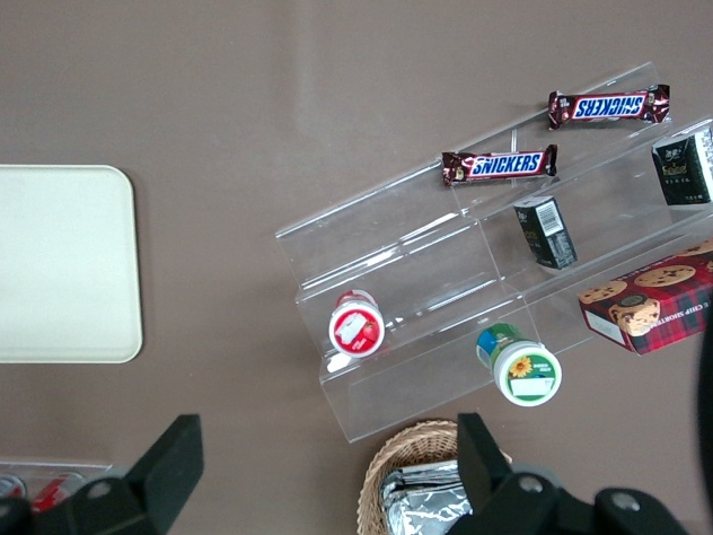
Depth estimate for the spot at (465, 359), please. Answer in cm. 51.6 cm.
Measure how far the spot at (578, 439) and the spot at (596, 361) are from each other. Answer in cm. 11.3 cm.
depth from camera for the spot at (578, 439)
Answer in cm. 61.8 cm.
Measure the straight-line distance from the spot at (560, 226) to the spot at (177, 360). Answer in cm. 50.0 cm.
How far is the spot at (560, 226) from me, looking through this camera? Answer in cm. 44.2 cm.
Could you estimate how far the spot at (177, 360) is from the camera? Answer in cm. 60.8 cm.
